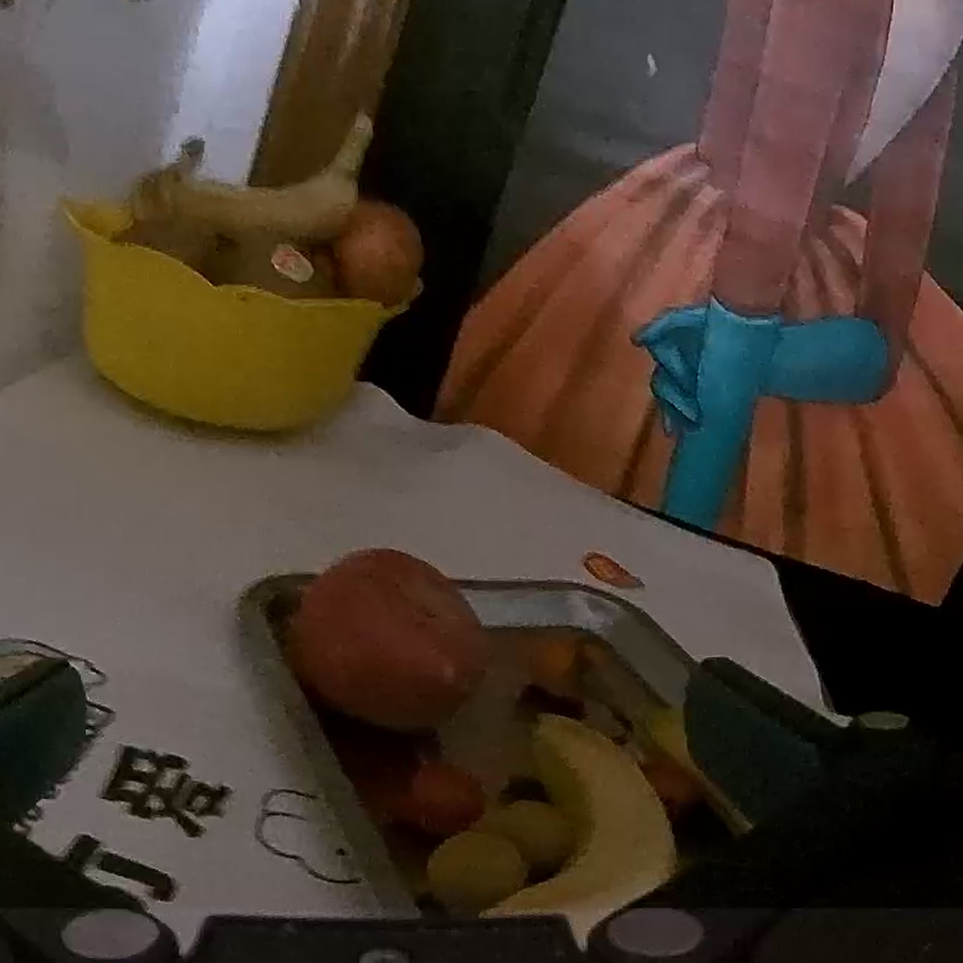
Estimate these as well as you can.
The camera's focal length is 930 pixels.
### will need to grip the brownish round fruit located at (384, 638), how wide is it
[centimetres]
7.0 centimetres

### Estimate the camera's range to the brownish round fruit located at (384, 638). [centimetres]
31.2 centimetres

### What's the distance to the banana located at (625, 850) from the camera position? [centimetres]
26.0 centimetres

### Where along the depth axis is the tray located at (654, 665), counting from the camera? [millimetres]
414 millimetres

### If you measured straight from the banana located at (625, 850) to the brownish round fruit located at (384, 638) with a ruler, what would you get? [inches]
4.2 inches

